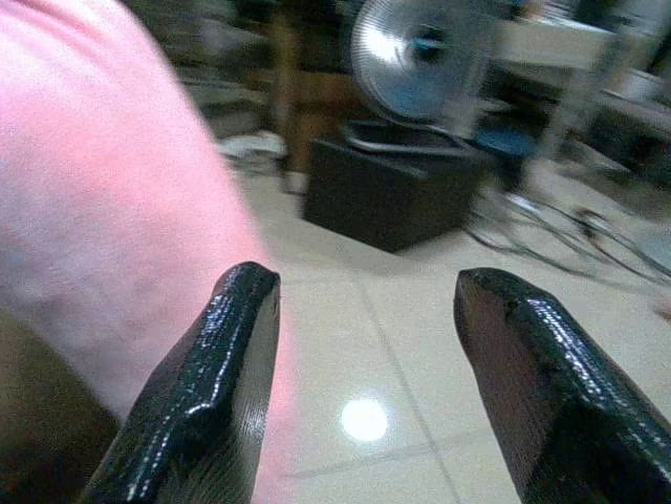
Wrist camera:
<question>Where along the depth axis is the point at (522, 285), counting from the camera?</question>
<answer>Approximately 8.1cm.</answer>
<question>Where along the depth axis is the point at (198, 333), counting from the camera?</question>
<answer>Approximately 6.8cm.</answer>
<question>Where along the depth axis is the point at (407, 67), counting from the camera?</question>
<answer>Approximately 112.4cm.</answer>
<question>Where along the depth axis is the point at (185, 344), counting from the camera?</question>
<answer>Approximately 6.7cm.</answer>
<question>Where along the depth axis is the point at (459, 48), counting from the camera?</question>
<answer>Approximately 111.5cm.</answer>
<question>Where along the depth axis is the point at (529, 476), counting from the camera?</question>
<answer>Approximately 6.9cm.</answer>
